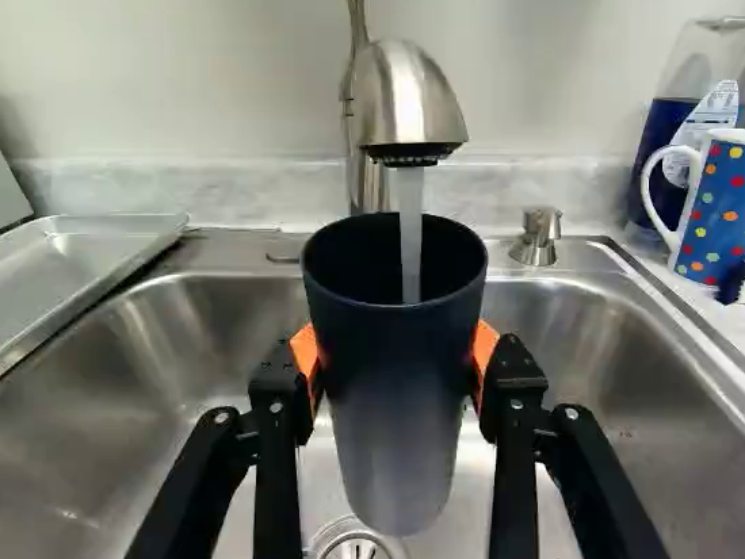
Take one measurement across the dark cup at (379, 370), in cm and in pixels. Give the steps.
Real span ≈ 5.8 cm
Edge pixels: (322, 363), (468, 382)
Span in the image = sqrt((468 - 322)^2 + (382 - 363)^2) = 147 px
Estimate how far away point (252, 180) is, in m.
0.45
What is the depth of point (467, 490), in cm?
35.9
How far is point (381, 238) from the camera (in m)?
0.15
